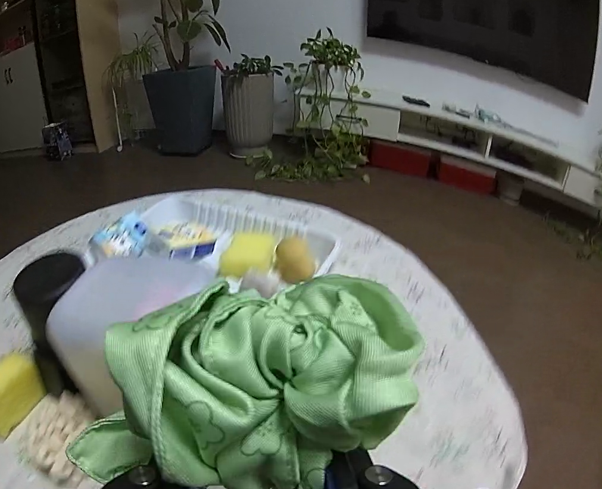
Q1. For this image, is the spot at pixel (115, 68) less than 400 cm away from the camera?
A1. yes

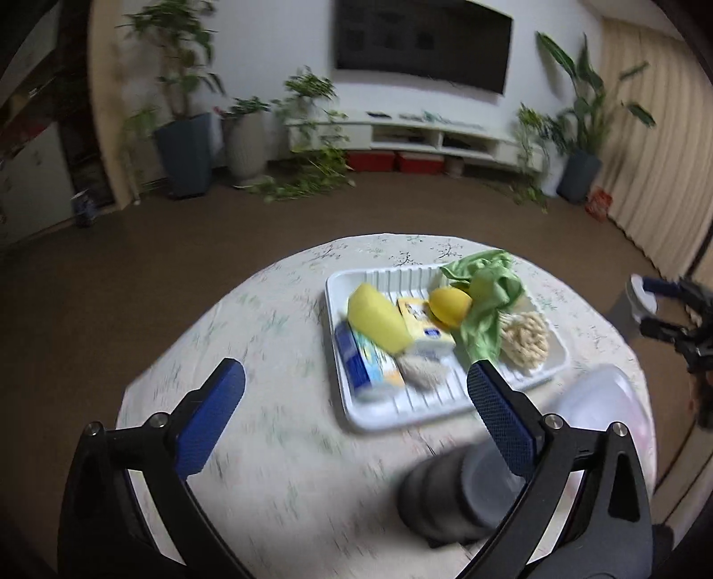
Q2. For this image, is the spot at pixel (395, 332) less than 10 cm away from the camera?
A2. no

